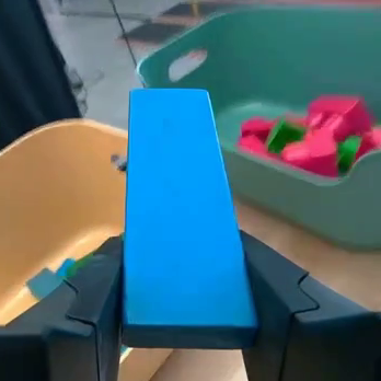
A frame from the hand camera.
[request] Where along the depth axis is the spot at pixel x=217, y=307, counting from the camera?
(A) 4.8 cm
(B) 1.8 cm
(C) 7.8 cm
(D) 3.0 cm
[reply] C
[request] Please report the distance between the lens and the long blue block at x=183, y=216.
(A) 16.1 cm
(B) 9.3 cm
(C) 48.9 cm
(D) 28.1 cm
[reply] B
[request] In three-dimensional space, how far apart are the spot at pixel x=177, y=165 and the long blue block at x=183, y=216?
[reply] 1.8 cm
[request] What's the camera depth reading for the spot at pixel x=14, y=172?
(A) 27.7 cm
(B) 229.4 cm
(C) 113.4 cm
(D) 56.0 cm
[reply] A
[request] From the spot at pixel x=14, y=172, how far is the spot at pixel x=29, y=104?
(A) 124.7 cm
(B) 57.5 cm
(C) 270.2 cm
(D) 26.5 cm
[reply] A
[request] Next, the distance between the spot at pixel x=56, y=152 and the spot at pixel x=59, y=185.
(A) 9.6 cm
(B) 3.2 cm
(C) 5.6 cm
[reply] B
